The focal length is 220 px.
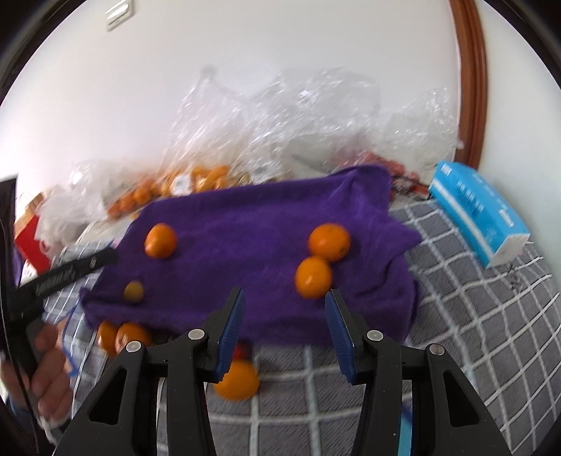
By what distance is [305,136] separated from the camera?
280 millimetres

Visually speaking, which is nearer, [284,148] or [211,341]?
[211,341]

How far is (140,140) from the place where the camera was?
394 mm

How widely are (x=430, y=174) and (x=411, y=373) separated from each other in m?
0.40

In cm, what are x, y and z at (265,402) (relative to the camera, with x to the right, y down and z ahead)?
(-1.4, 11.8, 12.4)

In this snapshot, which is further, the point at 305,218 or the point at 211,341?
the point at 305,218

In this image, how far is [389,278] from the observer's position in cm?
16.9

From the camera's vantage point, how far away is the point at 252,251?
240 mm

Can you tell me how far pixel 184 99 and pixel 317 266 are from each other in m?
0.35

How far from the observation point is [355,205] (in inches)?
9.98

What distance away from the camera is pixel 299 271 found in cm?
18.3

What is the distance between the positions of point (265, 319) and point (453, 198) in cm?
27.0

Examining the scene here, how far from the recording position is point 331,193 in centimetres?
28.3

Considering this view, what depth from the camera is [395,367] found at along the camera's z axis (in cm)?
5.6

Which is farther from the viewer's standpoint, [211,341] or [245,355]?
[245,355]

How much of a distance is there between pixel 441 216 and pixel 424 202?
3.9cm

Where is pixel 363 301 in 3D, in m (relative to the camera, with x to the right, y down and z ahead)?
(0.067, 0.052, 0.170)

